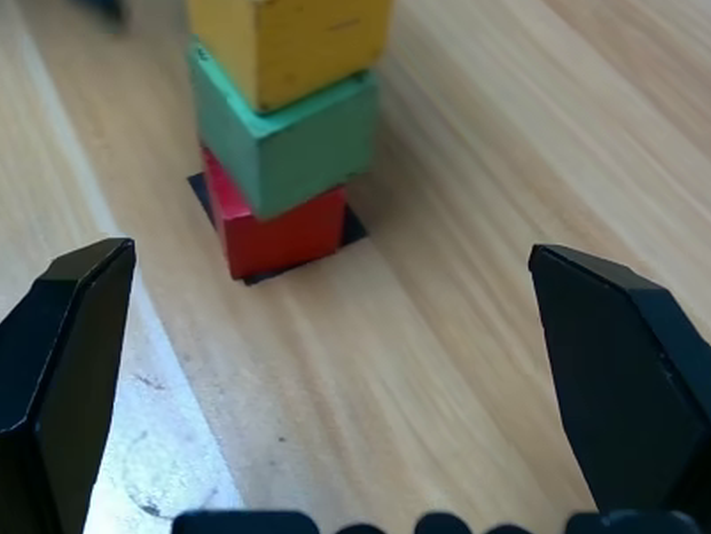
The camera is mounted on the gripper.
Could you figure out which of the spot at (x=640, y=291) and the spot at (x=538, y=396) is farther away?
The spot at (x=538, y=396).
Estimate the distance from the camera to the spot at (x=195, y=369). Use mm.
224 mm.
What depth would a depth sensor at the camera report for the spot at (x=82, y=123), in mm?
272 mm.
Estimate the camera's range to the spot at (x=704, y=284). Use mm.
255 mm.
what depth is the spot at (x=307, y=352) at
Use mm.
231 mm.
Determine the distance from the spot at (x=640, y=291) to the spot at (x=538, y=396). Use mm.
131 mm.
